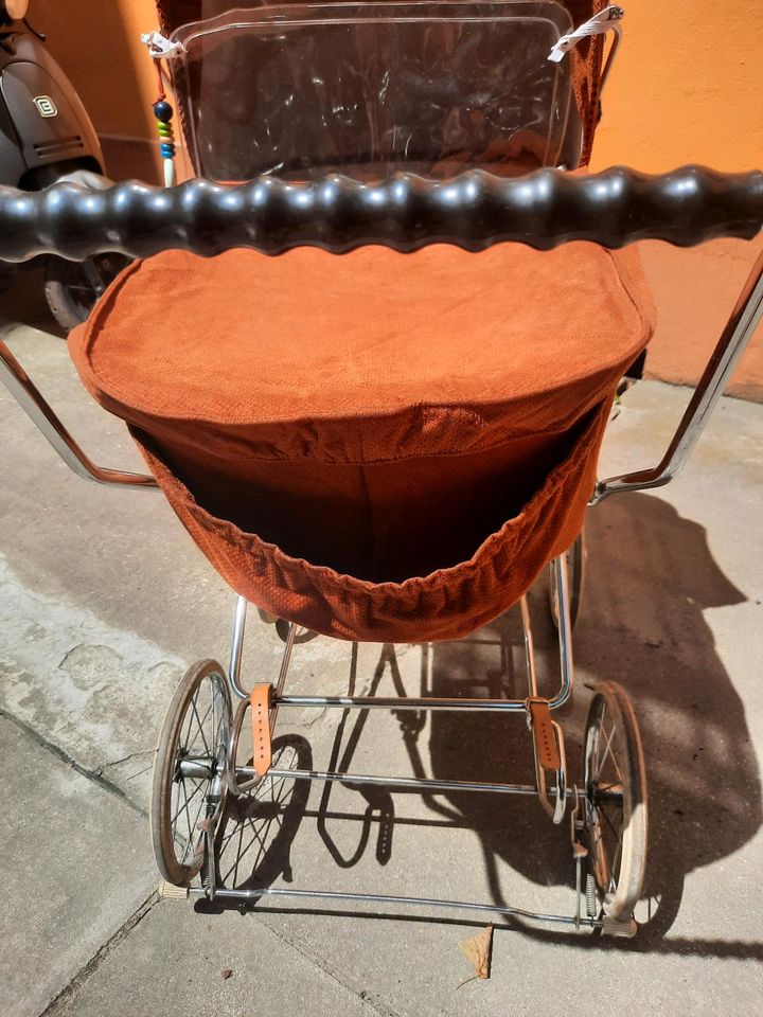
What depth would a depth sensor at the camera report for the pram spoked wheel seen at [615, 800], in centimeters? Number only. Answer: 90.2
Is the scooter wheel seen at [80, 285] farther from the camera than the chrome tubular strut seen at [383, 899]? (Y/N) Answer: Y
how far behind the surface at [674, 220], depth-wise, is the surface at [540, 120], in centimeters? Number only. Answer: 50.2
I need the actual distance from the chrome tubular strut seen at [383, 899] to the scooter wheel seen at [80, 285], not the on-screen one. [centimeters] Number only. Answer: 127.6
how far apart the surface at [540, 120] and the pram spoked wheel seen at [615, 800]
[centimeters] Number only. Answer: 71.1
